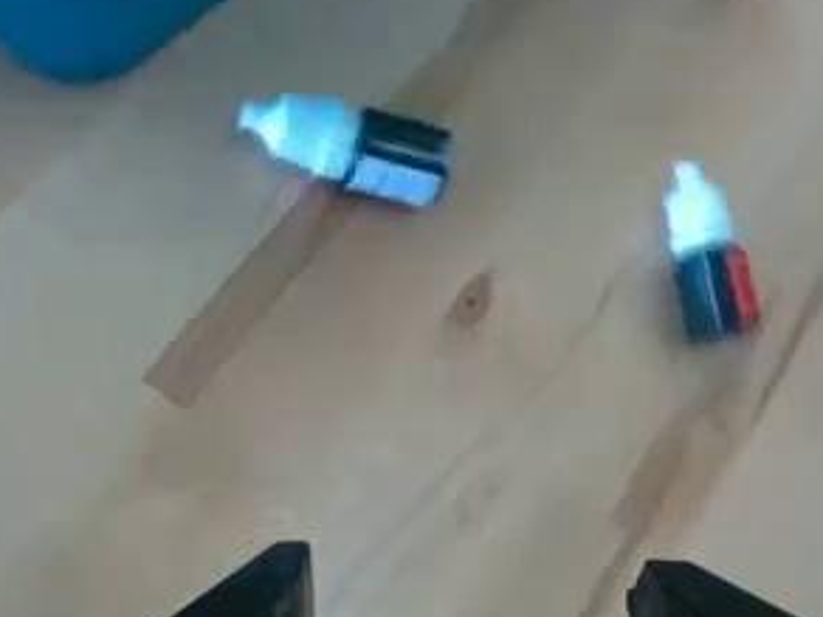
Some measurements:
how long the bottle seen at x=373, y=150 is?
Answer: About 4.9 centimetres.
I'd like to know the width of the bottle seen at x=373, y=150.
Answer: I'd estimate 1.7 centimetres.
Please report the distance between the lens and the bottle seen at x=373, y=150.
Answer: Its depth is about 20.6 centimetres.
